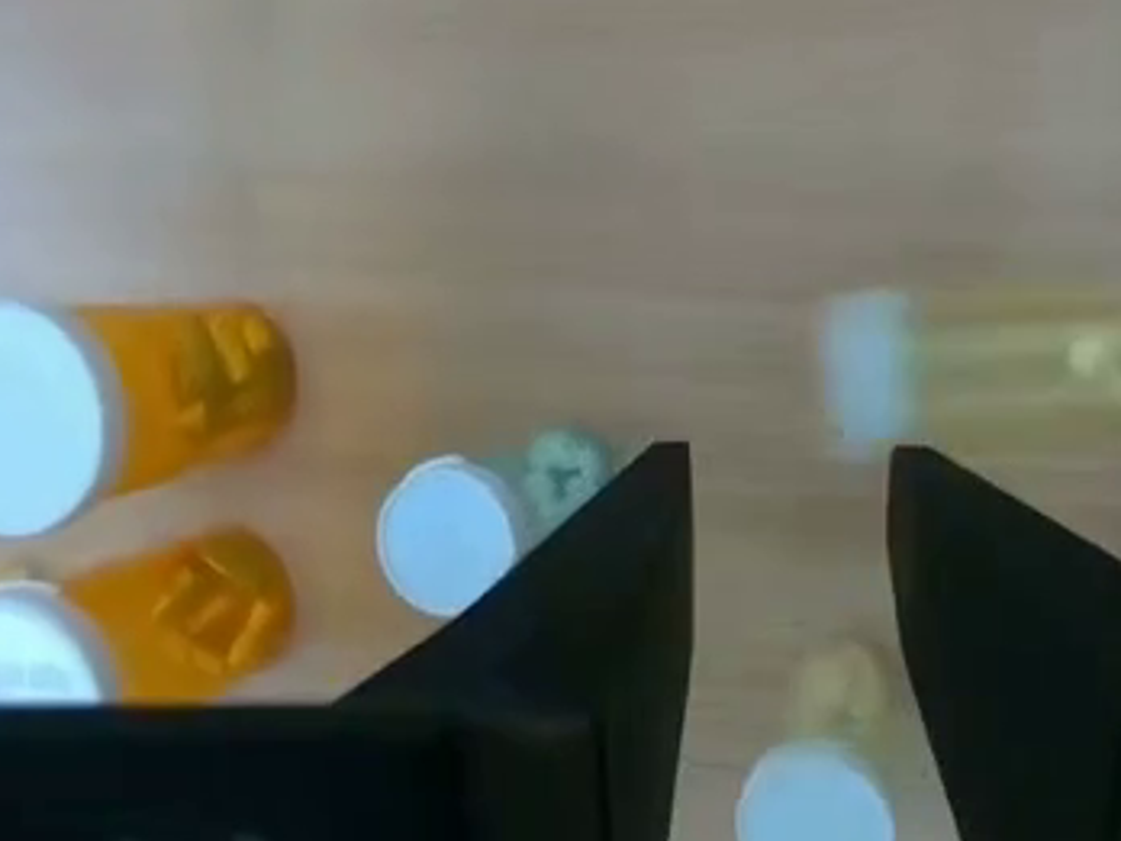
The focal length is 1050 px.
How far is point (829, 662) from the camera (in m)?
0.226
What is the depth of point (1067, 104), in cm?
21.4
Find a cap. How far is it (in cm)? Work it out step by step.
Position in the image: (14, 391)
Edge pixels: (17, 304), (17, 536)
Span in the image = 536 - 304 = 232 px
Real span: about 4.4 cm
Depth = focal length * real span / span in the image = 1050 * 4.4 / 232 = 19.9 cm
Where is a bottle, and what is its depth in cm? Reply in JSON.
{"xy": [156, 629], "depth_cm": 21.7}
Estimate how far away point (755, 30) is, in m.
0.227
